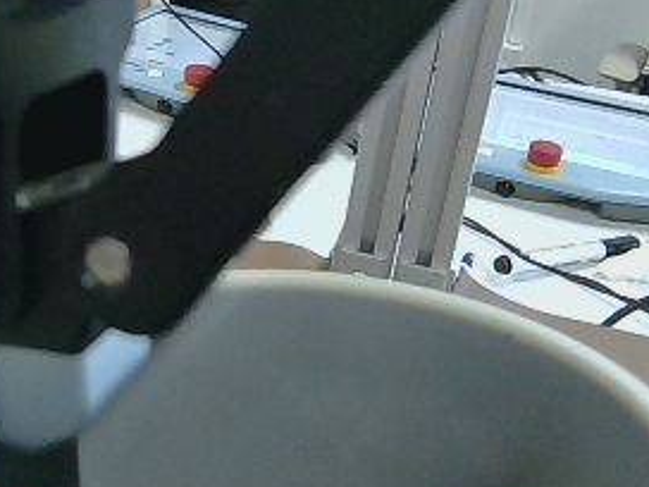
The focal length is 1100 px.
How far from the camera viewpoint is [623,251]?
937 millimetres

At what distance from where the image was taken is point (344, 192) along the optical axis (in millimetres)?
983

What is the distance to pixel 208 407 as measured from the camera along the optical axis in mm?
156

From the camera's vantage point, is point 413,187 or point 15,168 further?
point 413,187

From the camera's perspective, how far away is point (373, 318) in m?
0.15

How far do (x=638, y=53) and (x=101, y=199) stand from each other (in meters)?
1.78

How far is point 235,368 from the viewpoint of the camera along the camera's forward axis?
0.512 feet

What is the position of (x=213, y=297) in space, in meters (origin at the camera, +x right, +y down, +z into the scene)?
(-0.016, 0.008, 0.155)

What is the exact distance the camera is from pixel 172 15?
1235 millimetres

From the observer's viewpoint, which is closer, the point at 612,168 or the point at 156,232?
the point at 156,232

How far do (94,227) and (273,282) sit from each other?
5.0 cm

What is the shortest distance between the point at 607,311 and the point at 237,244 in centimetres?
79.4

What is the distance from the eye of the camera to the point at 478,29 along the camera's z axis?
22.14 inches

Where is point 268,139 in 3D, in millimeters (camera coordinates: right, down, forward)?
(-5, -9, 98)

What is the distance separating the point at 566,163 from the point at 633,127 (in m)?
0.13

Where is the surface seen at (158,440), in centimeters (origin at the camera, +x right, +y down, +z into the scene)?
(-2.3, 2.7, 15.3)

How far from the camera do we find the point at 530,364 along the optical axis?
0.458 ft

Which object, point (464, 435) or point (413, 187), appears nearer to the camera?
point (464, 435)

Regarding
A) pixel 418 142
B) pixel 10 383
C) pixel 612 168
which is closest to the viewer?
pixel 10 383

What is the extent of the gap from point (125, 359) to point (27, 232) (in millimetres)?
21

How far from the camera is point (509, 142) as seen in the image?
105.8cm

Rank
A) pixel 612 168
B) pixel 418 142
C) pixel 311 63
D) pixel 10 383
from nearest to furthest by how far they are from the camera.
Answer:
pixel 311 63 → pixel 10 383 → pixel 418 142 → pixel 612 168

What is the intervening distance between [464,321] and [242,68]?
0.06 m
